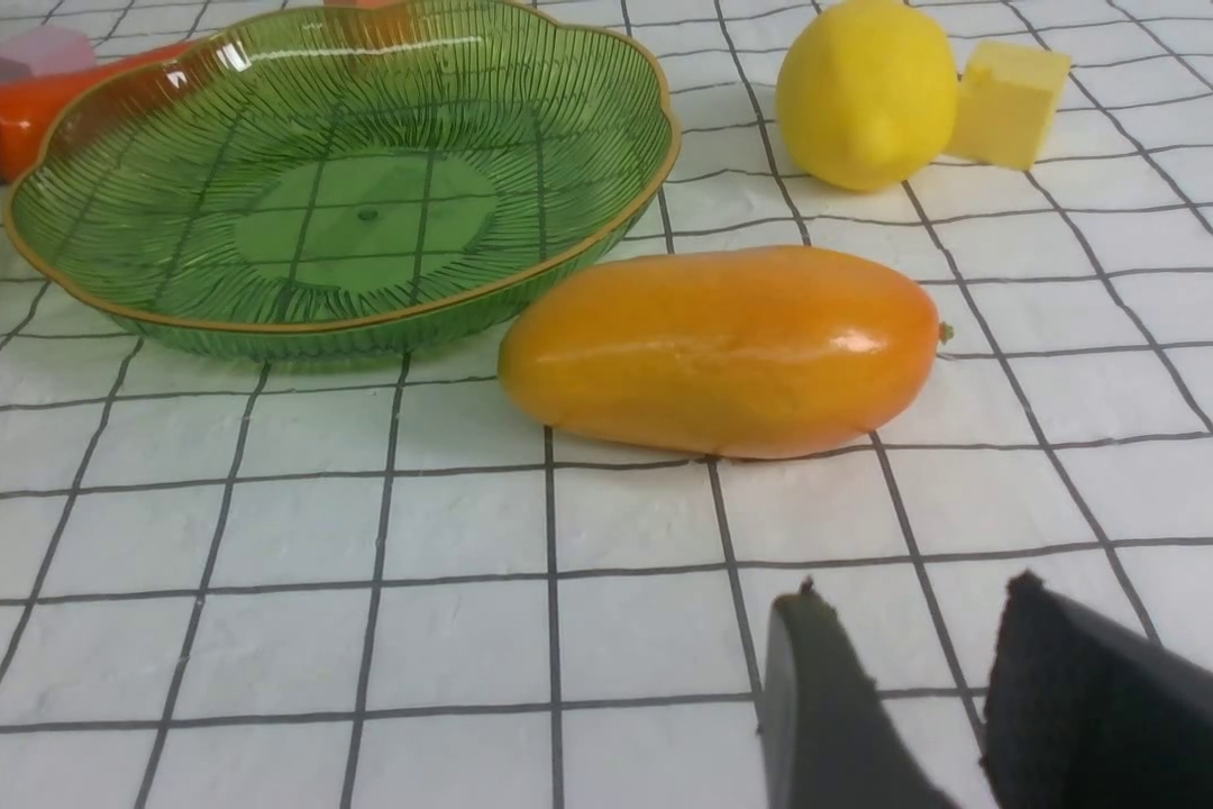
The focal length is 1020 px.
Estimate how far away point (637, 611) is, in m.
0.260
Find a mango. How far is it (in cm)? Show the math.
Location: (719, 348)
Opposite edges: (498, 375), (941, 338)
Span in pixels = √((941 − 498)² + (375 − 338)²) = 445 px
Physical span ≈ 11.8 cm
Depth = focal length × physical span ÷ span in pixels = 1020 × 11.8 ÷ 445 = 27.0 cm
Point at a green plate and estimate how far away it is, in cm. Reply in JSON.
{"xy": [316, 329], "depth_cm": 30.1}
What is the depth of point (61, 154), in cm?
40.5
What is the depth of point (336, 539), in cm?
28.6
